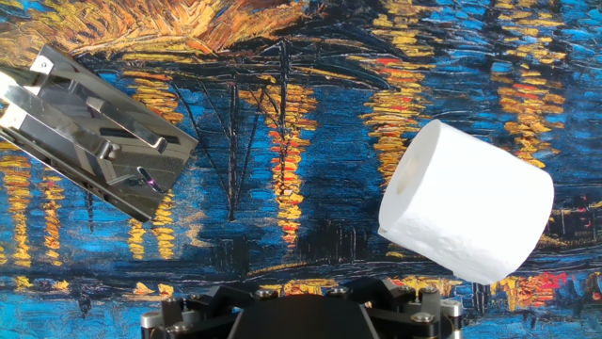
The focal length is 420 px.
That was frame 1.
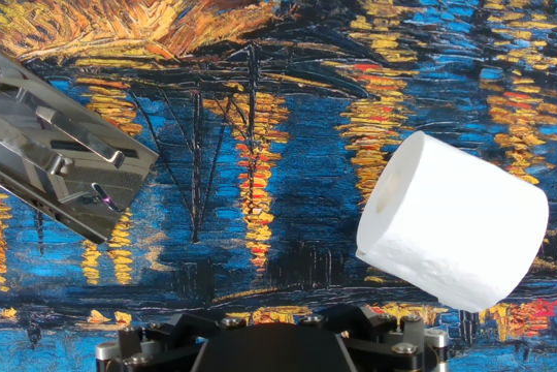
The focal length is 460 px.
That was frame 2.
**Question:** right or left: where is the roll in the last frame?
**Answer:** Right

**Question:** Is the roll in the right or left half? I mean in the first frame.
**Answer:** Right

